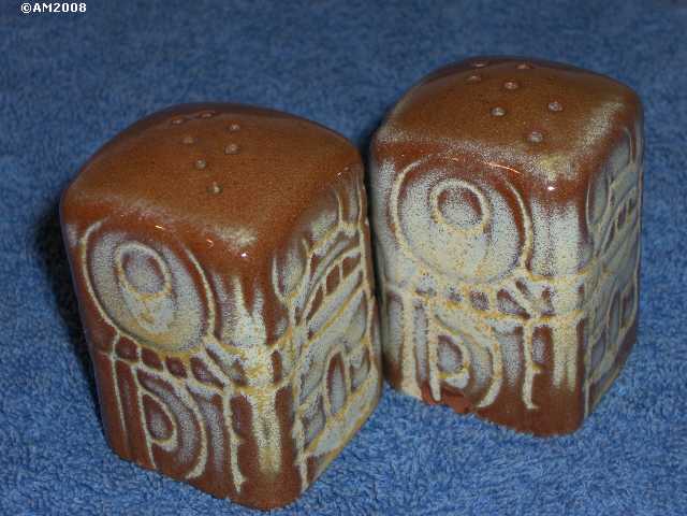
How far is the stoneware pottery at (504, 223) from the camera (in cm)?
43.3
